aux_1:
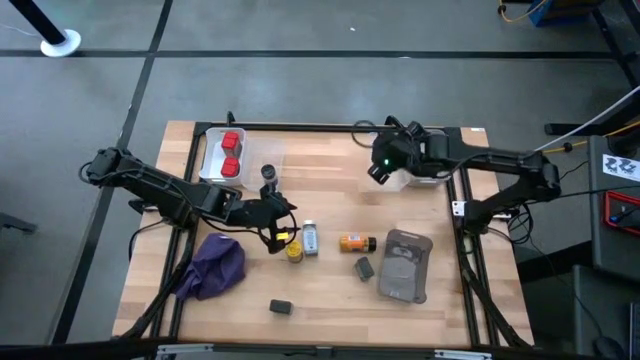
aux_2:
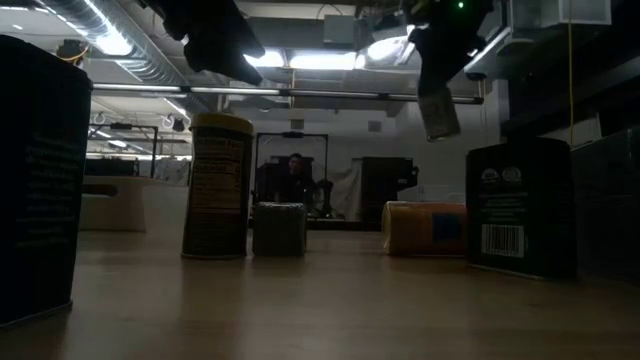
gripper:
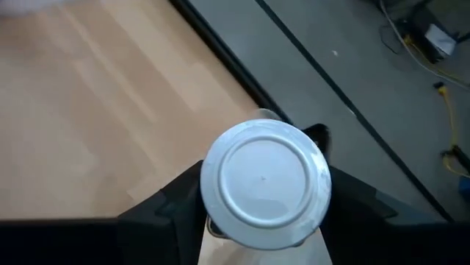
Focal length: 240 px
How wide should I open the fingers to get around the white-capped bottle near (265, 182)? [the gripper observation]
Roughly 4.6 cm.
